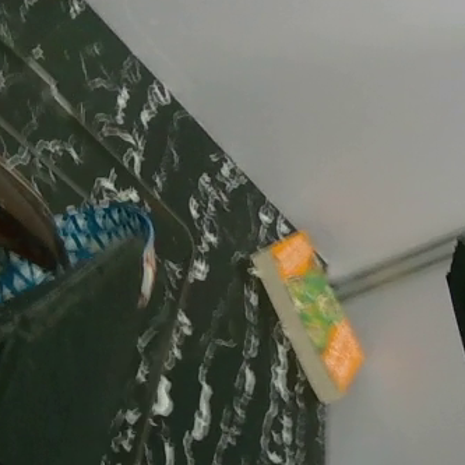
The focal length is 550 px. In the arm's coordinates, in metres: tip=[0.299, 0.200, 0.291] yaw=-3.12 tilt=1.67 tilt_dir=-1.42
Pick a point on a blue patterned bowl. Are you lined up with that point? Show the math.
Blue patterned bowl: pixel (99, 232)
Where the gripper would land if lowered vertically: left of the image
Offset right in the image: about 0.030 m
Offset up in the image: about 0.125 m
Image right, in the arm's axes = (cos(yaw), sin(yaw)) = (cos(-3.12), sin(-3.12)) = (-1.000, -0.022)
Image up, in the arm's axes = (-sin(yaw), cos(yaw)) = (0.022, -1.000)
Move = offset right * image right + offset up * image up = 0.030 * (-1.000, -0.022) + 0.125 * (0.022, -1.000) = (-0.027, -0.126) m
Goal = tip + move = (0.299, 0.200) + (-0.027, -0.126) = (0.272, 0.074) m
Distance to move = sqrt((-0.027)^2 + (-0.126)^2) = 0.129 m
Lined up (within 0.02 m)? 0.129 >= 0.02, so no
